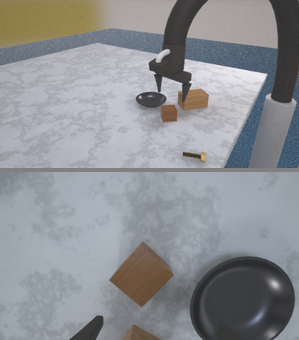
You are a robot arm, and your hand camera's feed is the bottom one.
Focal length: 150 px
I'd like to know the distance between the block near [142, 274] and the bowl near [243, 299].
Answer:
Roughly 119 mm
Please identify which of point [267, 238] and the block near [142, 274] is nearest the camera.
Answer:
The block near [142, 274]
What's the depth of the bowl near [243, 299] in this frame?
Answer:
Roughly 168 mm
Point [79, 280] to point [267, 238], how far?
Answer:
Roughly 204 mm
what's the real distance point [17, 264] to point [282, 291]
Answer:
Roughly 277 mm
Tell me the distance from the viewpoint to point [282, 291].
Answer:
Roughly 155 mm
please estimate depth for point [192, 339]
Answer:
Roughly 182 mm
